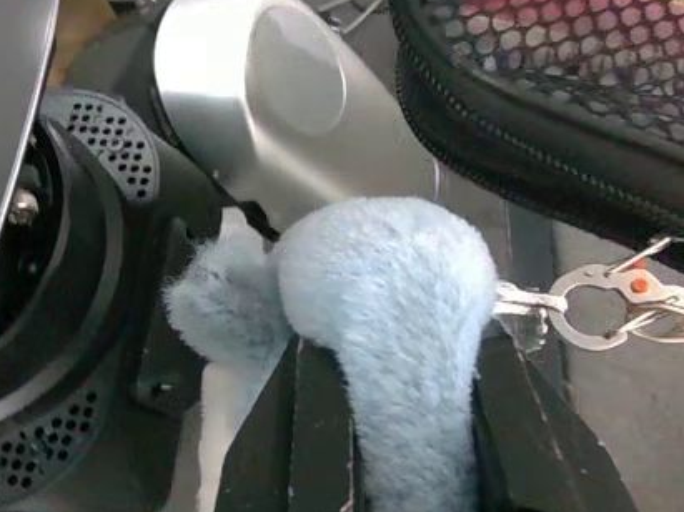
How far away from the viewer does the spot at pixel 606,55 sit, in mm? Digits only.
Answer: 137
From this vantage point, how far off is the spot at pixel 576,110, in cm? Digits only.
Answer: 13.4
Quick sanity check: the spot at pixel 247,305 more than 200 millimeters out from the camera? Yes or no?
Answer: No.
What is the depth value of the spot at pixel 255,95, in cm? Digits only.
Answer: 25.3
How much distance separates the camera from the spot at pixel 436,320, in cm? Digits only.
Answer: 7.9
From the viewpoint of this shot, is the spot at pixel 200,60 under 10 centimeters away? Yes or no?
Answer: No.
